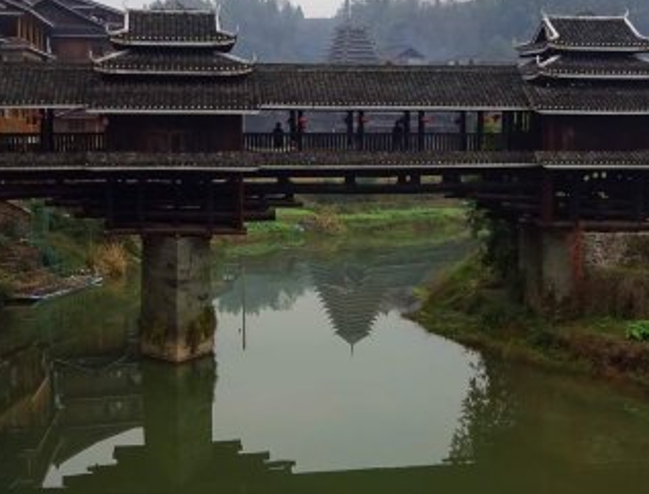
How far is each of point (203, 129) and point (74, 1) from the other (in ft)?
129

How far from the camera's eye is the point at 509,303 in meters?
29.5

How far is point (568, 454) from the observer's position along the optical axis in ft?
67.4

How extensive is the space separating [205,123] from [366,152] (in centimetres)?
420

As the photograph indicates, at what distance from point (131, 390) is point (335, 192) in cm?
743

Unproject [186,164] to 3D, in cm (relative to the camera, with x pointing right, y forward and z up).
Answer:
(-332, 2412, 200)

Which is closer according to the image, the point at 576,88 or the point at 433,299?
the point at 576,88

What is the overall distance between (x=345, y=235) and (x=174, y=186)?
33.2 m

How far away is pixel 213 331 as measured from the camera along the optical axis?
2686cm

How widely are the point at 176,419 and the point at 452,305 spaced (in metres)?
12.4

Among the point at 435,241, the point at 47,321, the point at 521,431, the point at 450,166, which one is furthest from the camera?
the point at 435,241

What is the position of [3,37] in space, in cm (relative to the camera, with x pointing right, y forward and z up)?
(-1592, 4967, 1038)

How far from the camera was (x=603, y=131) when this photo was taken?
86.9ft

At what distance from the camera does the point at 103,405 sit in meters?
24.2

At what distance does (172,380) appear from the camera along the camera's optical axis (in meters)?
25.0

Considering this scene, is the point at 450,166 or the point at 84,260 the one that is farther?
the point at 84,260

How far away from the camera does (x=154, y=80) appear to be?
24.7 m

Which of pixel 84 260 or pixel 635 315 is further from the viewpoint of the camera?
pixel 84 260

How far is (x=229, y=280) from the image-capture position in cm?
4381

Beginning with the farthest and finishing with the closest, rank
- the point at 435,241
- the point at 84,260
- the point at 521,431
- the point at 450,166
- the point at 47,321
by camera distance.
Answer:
the point at 435,241 > the point at 84,260 > the point at 47,321 > the point at 450,166 > the point at 521,431

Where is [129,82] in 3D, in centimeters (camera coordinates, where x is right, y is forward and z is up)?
(-481, 2471, 406)

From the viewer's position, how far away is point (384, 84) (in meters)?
26.7

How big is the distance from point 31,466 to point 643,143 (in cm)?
1757
